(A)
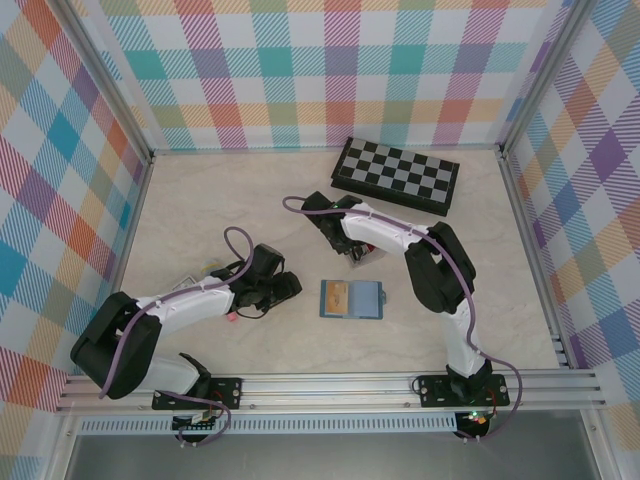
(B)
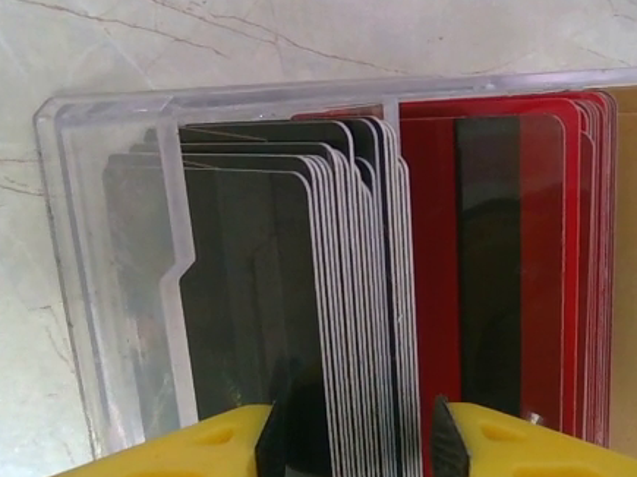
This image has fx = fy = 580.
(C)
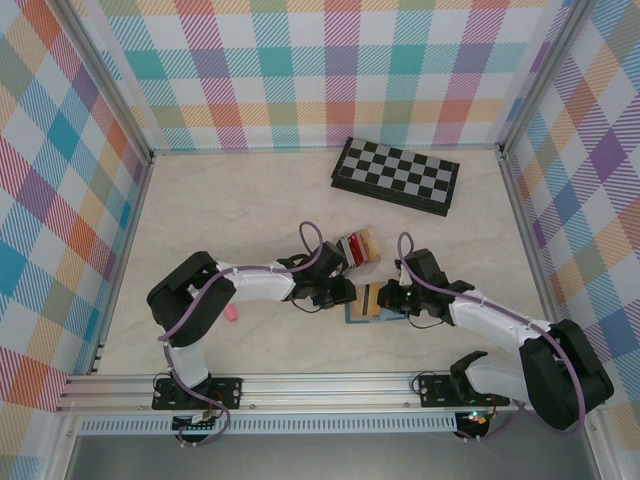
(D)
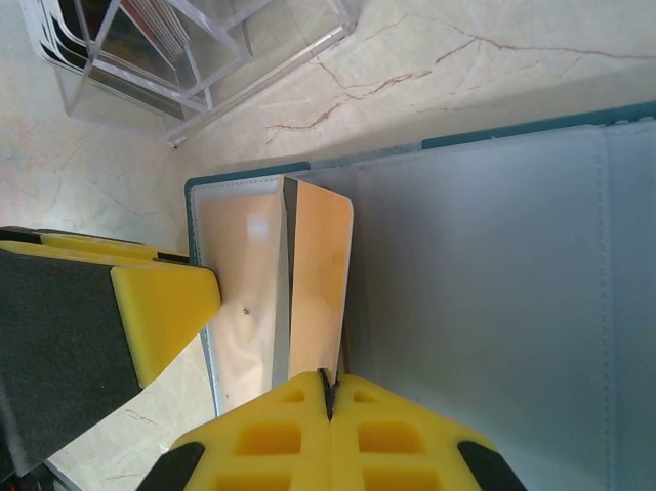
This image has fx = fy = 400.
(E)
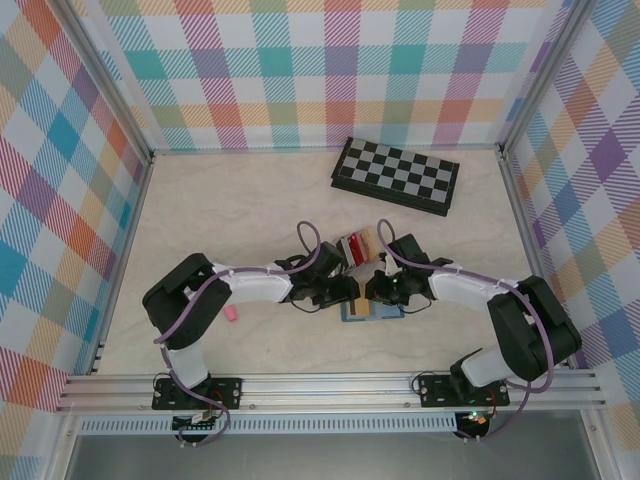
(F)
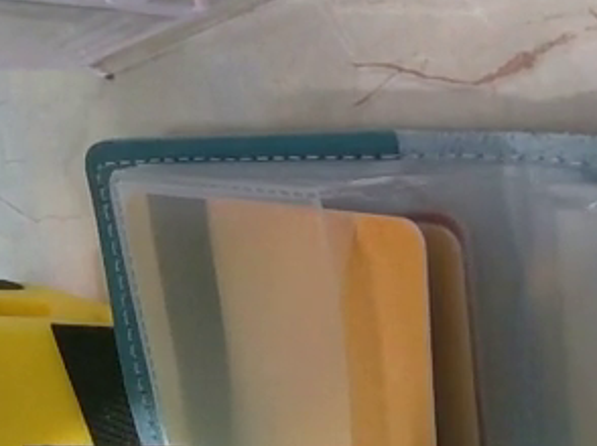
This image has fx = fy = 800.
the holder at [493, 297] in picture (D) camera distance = 99 millimeters
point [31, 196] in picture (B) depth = 117 millimeters
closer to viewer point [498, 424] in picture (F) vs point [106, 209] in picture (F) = point [498, 424] in picture (F)
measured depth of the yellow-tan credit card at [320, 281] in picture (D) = 108 millimeters
